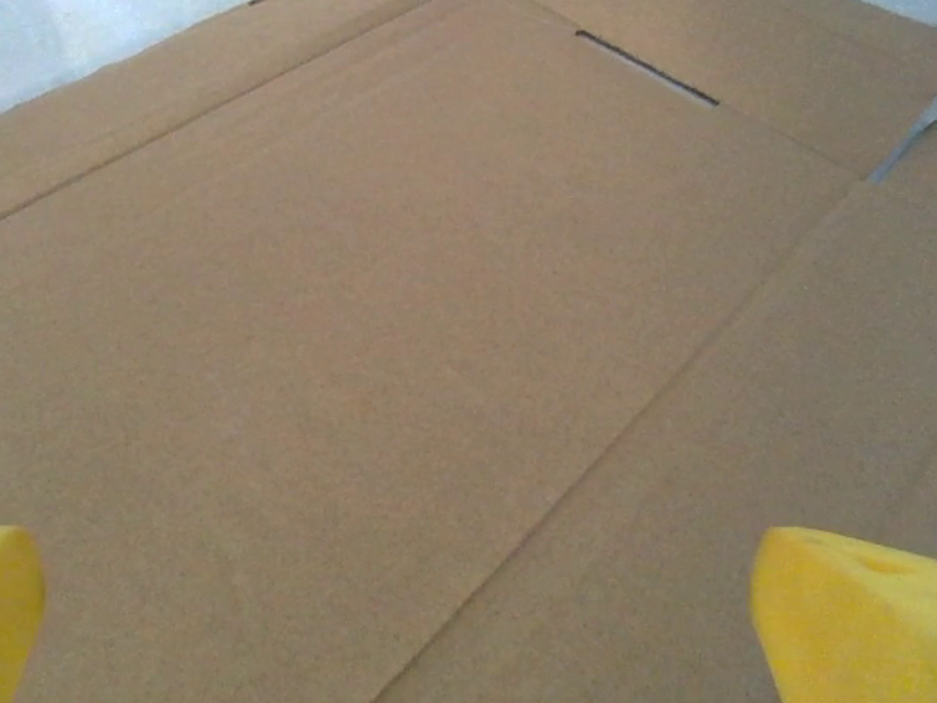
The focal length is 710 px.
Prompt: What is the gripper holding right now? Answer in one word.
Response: Nothing

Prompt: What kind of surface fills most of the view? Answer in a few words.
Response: Flat, creased brown cardboard

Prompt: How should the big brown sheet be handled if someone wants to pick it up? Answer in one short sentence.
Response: Lift it by an edge or flap, taking care not to bend it along the creases.

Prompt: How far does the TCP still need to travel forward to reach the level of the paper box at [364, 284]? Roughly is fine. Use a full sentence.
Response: Measured along the approach axis, the fingertips are short of the paper box at [364, 284] by 10 cm.

